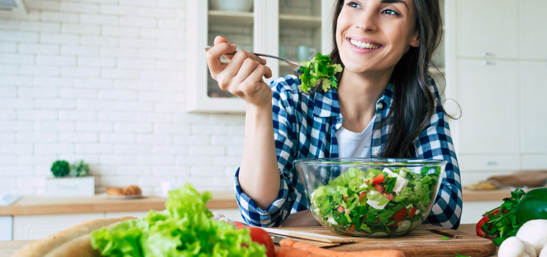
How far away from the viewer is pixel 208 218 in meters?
0.61

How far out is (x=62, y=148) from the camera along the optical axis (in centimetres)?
293

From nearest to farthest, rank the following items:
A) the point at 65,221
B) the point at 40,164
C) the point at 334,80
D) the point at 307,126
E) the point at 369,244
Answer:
the point at 369,244 < the point at 334,80 < the point at 307,126 < the point at 65,221 < the point at 40,164

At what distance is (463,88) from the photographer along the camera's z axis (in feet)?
10.7

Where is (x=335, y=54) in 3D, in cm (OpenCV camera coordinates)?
(21, -25, 160)

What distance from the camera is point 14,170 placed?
285 cm

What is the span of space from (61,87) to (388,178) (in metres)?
2.59

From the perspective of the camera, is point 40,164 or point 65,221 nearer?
point 65,221

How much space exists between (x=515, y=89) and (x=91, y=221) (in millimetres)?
3357

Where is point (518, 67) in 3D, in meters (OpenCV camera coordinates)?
(1.78, -0.45, 3.39)

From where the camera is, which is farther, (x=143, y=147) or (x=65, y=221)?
(x=143, y=147)

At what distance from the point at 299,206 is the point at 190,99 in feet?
5.43

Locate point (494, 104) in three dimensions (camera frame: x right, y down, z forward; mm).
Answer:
(1578, -174, 3328)

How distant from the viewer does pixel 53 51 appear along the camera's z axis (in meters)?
2.93

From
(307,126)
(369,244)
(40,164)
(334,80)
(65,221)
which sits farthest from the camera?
(40,164)

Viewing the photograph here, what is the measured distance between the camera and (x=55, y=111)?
293 centimetres

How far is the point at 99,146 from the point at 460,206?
2.35 m

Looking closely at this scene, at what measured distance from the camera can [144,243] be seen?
0.60 metres

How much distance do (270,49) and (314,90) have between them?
1479 mm

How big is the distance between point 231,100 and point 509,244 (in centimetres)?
222

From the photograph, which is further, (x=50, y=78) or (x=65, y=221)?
(x=50, y=78)

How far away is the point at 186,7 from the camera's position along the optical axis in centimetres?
314

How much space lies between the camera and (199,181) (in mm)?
3123
